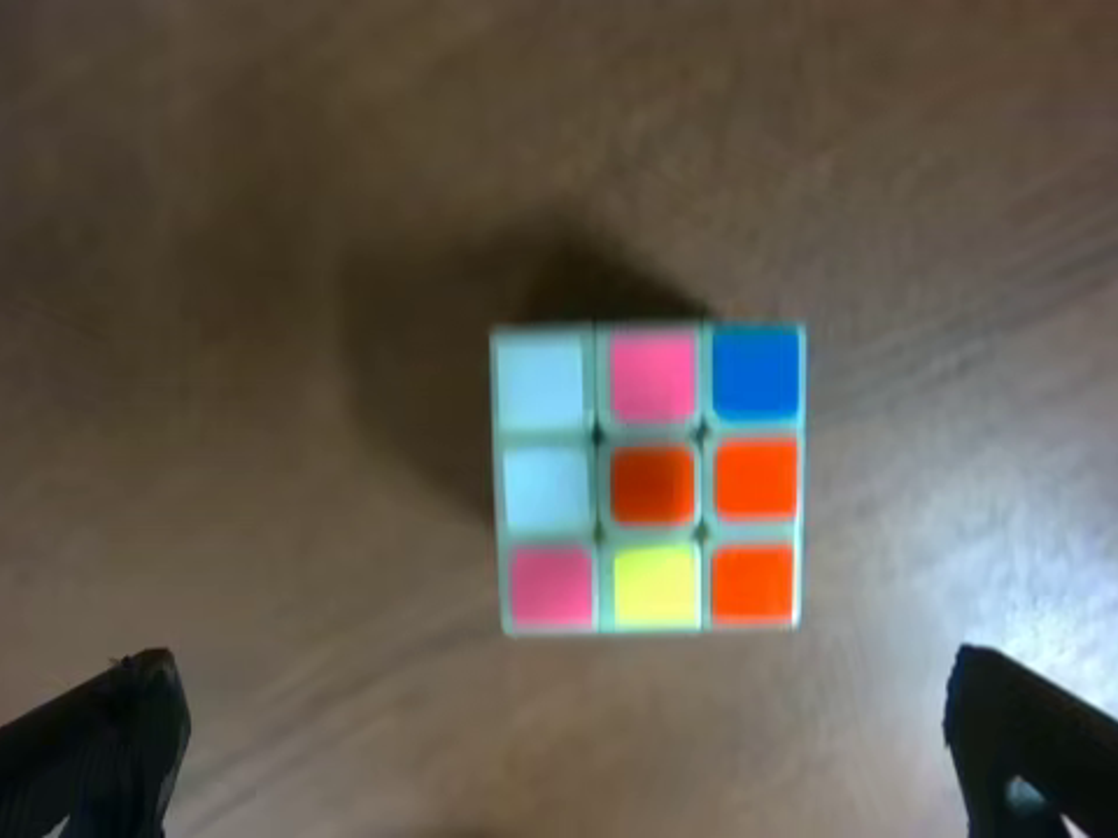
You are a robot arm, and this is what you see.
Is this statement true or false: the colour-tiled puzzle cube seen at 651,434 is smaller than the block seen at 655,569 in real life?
False
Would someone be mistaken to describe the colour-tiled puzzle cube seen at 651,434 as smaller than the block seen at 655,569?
Yes
